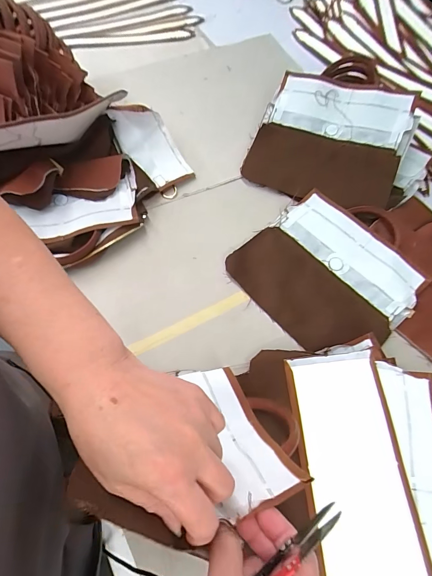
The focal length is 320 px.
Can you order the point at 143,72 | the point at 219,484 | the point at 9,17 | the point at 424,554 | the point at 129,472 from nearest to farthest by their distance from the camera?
the point at 129,472 < the point at 219,484 < the point at 424,554 < the point at 9,17 < the point at 143,72

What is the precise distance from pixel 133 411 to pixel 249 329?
28.4 centimetres

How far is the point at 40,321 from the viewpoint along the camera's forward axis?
0.21m

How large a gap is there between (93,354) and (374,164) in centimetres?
54.9

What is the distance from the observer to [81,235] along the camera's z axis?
486mm

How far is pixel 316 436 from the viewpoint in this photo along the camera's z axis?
0.40 m

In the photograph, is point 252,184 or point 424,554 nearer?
point 424,554

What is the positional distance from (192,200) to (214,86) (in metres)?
0.32

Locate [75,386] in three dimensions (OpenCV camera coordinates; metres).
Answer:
(-0.087, 0.061, 0.198)

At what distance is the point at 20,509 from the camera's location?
17.7 centimetres

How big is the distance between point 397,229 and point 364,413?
293 mm

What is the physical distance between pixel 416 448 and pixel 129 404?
33.8cm

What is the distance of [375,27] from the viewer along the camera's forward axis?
0.68m

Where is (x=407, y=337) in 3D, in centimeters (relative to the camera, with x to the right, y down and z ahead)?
(27.6, 7.1, 45.9)

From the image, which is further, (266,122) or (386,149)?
(266,122)

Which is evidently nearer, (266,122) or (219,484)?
(219,484)

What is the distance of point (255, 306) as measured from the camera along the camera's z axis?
1.582ft

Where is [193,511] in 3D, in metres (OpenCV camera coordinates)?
(-0.013, 0.132, 0.188)

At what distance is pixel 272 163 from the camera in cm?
57.0

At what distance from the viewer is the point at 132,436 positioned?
0.19 metres

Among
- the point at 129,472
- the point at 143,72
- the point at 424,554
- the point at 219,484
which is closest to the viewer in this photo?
the point at 129,472

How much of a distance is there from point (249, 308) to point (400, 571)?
1.079 feet

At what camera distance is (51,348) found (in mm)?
202
